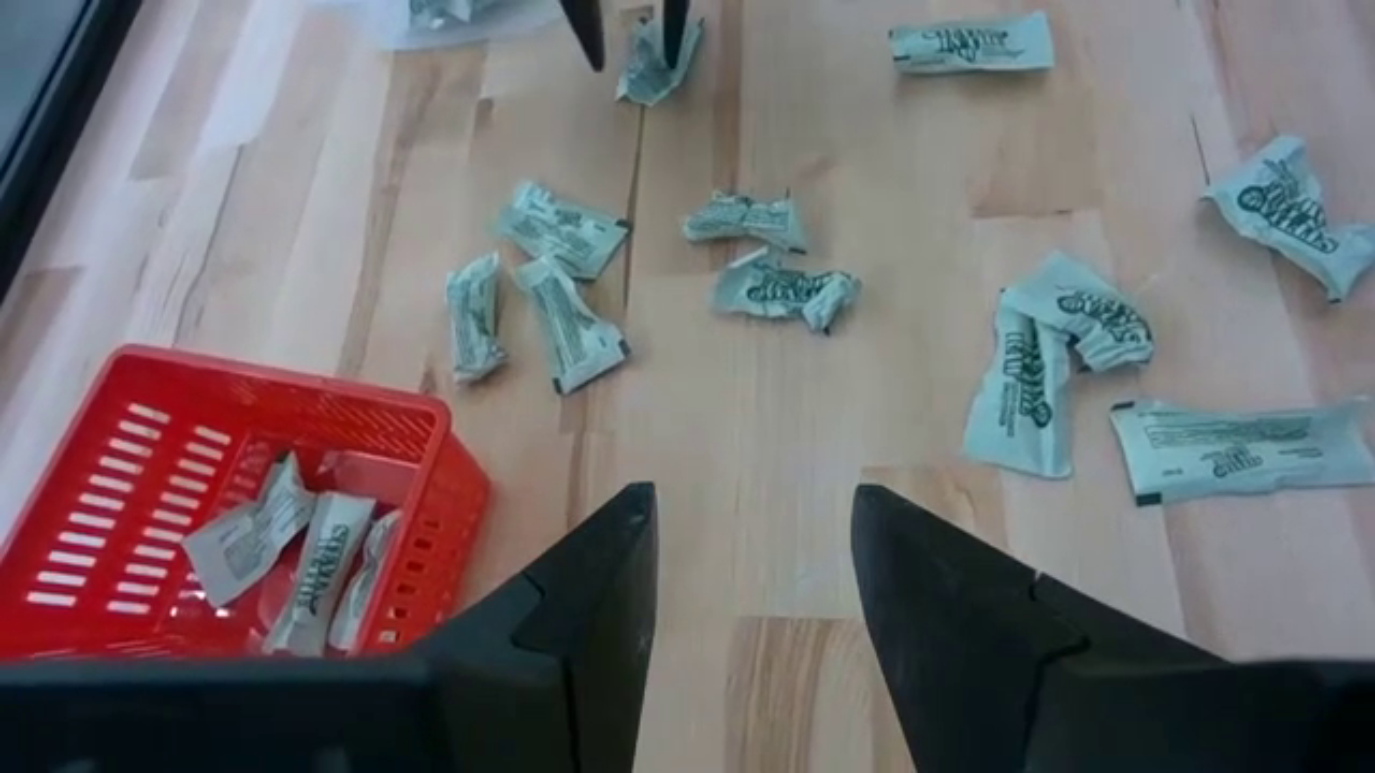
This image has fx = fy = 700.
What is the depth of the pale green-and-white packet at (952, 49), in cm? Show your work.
True size ≈ 6.2 cm
Edges: (891, 56), (1051, 39)
Apparent size = √((1051 − 891)² + (56 − 39)²) = 161 px
Distance = focal length × true size / apparent size = 700 × 6.2 / 161 = 27.0 cm
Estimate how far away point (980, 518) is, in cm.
21.5
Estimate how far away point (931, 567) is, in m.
0.078
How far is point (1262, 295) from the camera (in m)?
0.219
